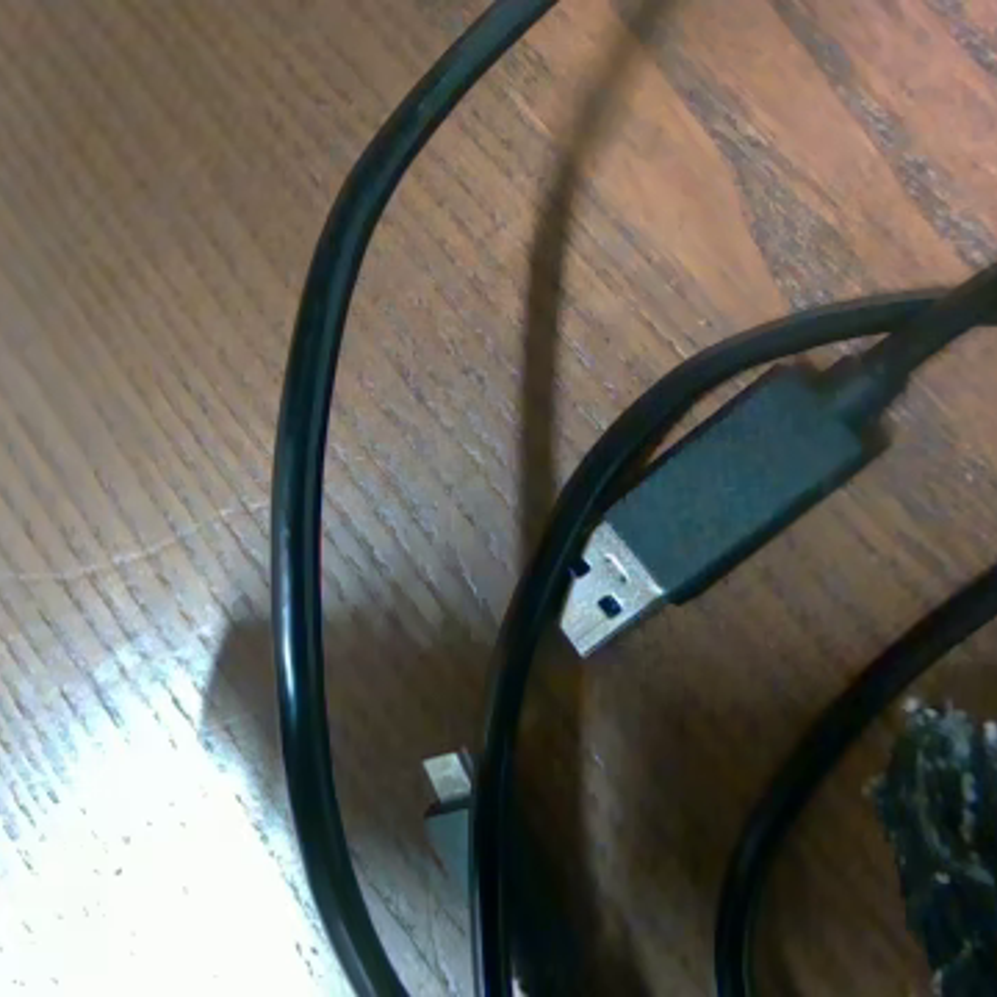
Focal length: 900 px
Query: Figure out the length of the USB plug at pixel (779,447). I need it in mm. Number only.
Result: 42
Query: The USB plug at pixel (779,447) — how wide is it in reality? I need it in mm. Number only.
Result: 15
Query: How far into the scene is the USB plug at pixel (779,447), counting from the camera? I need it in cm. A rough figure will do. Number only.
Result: 10
